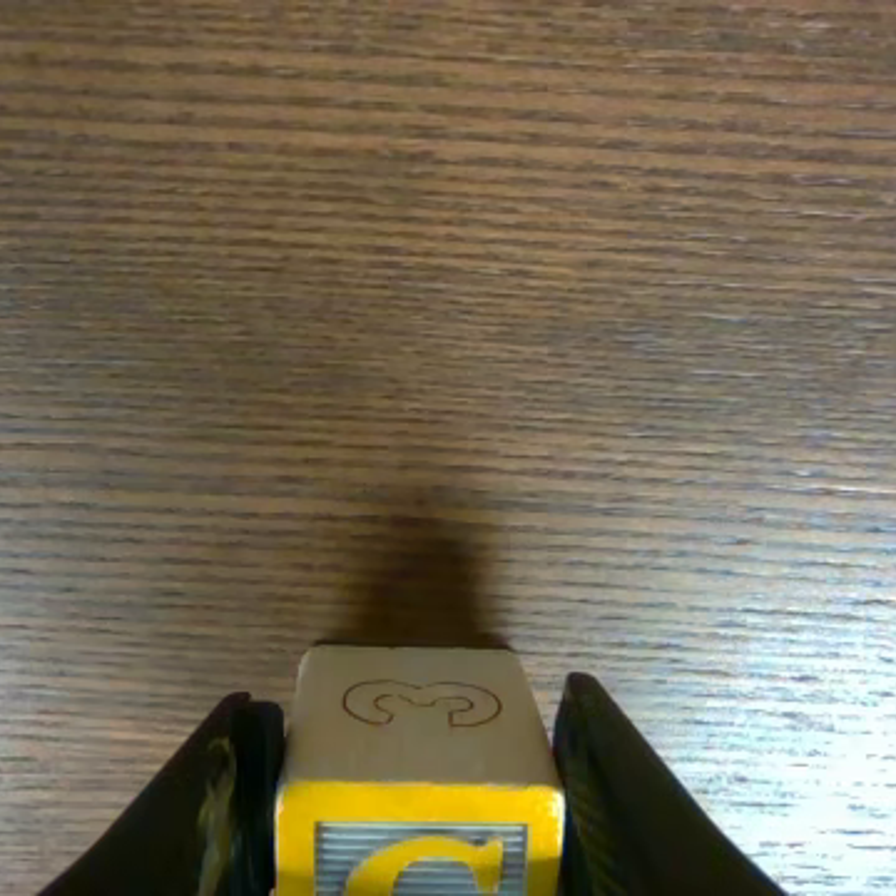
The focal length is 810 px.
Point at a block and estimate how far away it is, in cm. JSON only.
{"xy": [419, 787], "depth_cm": 7.8}
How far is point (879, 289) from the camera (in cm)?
10.1
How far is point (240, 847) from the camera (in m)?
0.079
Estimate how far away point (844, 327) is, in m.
0.102
